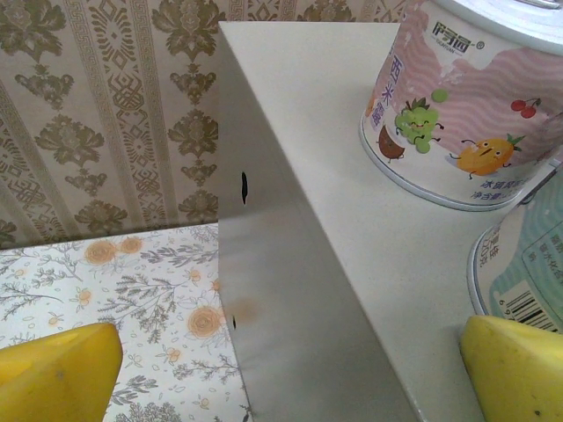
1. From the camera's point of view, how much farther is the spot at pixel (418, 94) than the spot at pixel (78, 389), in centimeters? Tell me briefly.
It's 3.5 cm deeper.
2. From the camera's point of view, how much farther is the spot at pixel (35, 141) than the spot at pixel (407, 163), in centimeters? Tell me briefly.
It's 24.9 cm deeper.
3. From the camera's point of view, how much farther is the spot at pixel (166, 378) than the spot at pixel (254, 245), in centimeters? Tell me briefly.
It's 17.8 cm deeper.
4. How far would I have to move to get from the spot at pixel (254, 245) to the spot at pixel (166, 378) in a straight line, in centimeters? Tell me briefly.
Best guess: 27.3 cm.
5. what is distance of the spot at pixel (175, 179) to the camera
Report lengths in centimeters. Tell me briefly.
Roughly 47.6 cm from the viewpoint.
